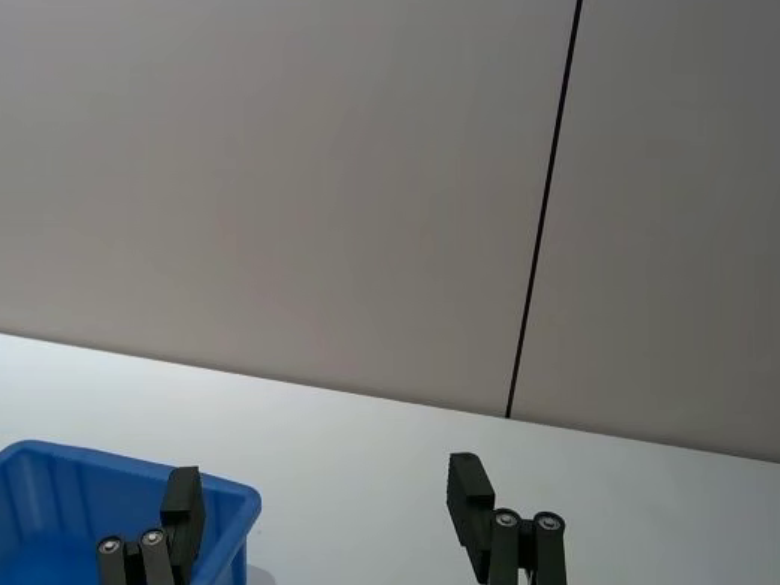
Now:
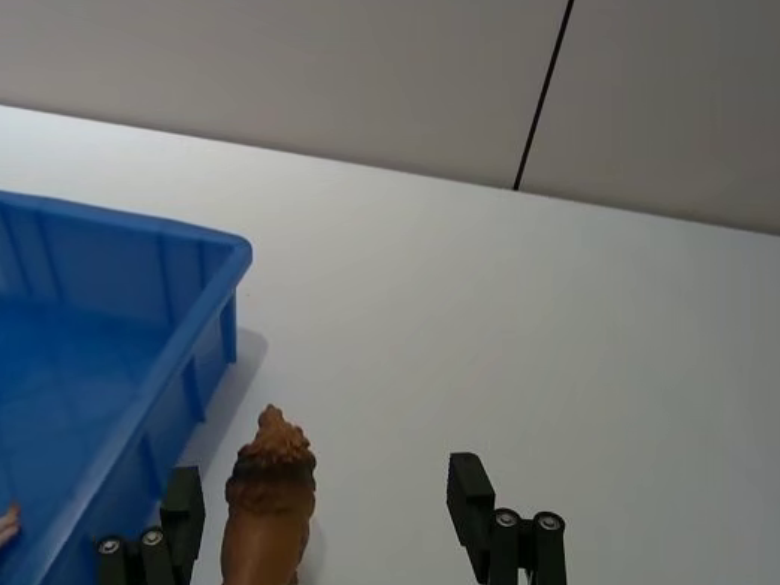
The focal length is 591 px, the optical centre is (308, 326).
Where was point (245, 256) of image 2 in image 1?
[255, 506]
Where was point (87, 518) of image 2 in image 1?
out of view
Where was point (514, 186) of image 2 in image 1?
[506, 414]
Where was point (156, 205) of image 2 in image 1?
[180, 439]
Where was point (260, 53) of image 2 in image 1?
[275, 304]
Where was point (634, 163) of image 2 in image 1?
[610, 394]
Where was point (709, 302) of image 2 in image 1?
[696, 532]
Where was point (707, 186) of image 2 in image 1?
[680, 413]
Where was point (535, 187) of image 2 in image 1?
[525, 415]
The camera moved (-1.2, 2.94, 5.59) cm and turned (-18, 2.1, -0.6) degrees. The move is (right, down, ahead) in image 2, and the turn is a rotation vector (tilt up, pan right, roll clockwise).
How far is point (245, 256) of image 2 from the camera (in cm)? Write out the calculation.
Match in image 1: (255, 506)
Lens distortion: small
Corrected for the turn = (255, 506) rotated by (18, -2.1, 0.6) degrees = (235, 315)
Parallax in y = 315 - 256 = 59 px
Pixels from centre = 315 - 326 = -11 px
Depth = (focal length * move down - pixels from centre * move ahead) / parallax = (591 * 2.94 - (-11) * 5.59) / 59 = (1737.54 - (-61.49)) / 59 = 1799.03 / 59 = 30.5 cm
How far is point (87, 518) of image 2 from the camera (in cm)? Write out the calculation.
Match in image 1: out of view, so can't triangulate
Depth by eye: about 19.1 cm
